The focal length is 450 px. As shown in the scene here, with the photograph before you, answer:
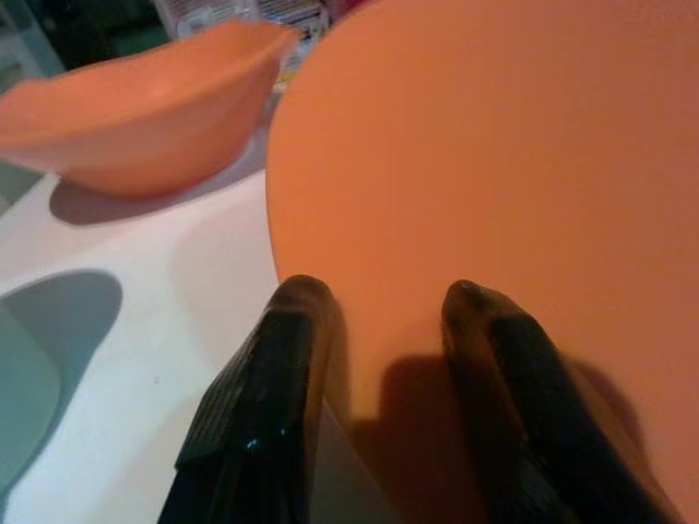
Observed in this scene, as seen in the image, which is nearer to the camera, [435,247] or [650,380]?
[650,380]

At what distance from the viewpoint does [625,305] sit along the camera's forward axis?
9.8cm

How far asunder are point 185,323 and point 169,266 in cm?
4.2

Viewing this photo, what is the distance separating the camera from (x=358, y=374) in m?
0.098

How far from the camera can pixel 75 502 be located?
4.33 inches

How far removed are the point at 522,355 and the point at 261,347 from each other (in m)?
0.040

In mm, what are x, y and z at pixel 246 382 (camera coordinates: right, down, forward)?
(-16, 18, 65)

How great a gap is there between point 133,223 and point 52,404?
0.365ft

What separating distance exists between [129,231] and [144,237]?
0.048ft

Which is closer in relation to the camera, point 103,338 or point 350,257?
point 350,257

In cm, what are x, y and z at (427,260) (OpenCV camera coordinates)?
(2.0, -0.1, 11.7)

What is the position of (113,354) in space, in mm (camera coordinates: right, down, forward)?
(-81, 31, 150)

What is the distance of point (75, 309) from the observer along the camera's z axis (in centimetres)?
17.7

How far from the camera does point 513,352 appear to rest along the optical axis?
0.068 m

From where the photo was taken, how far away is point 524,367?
0.214 ft

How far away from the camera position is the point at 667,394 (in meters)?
0.085

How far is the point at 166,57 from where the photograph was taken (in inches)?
12.17

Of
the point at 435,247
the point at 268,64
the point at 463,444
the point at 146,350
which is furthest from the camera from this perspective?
the point at 268,64

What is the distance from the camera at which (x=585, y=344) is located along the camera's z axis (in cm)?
9.5

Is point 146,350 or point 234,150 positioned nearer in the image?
point 146,350

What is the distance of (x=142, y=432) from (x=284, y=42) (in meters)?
0.184

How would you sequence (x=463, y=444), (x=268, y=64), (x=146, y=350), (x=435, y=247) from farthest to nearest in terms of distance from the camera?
(x=268, y=64) → (x=146, y=350) → (x=435, y=247) → (x=463, y=444)

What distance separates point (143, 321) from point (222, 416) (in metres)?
0.114
